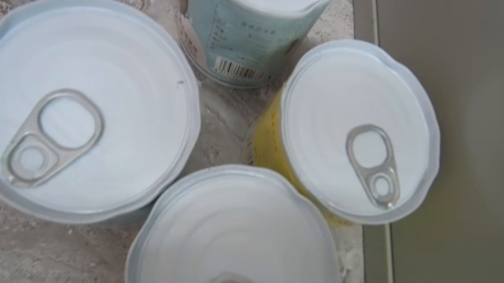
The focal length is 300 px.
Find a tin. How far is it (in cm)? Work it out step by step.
Position in the image: (77, 95)
Edges: (25, 212), (128, 6)
Apparent span = √((128 - 25)² + (212 - 6)²) = 230 px
Actual span ≈ 7.5 cm
Distance from the camera = focal length × actual span / apparent span = 300 × 7.5 / 230 = 9.8 cm
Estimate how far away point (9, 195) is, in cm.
9.1
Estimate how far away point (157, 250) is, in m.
0.097
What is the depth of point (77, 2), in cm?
10.5
